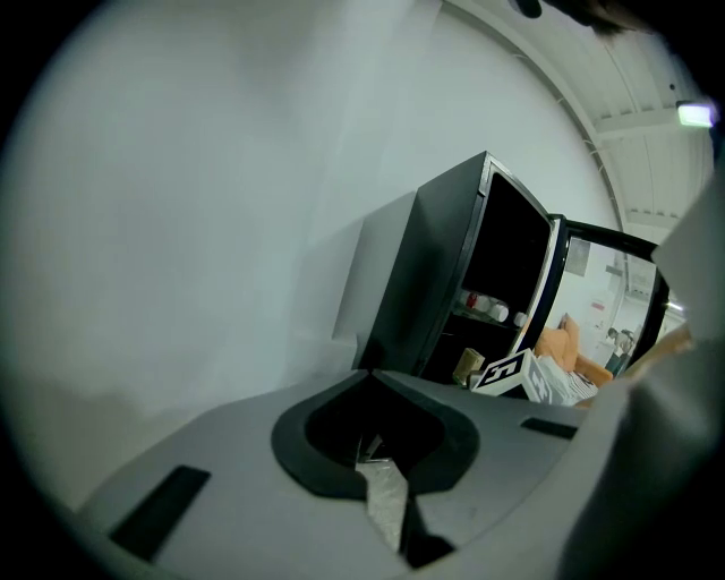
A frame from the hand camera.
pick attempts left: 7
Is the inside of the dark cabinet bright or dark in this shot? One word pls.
Dark
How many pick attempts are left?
There are 7 pick attempts left.
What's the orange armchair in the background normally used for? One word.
Sitting
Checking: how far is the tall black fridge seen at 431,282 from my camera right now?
40.6cm
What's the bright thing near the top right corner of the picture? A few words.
a ceiling light
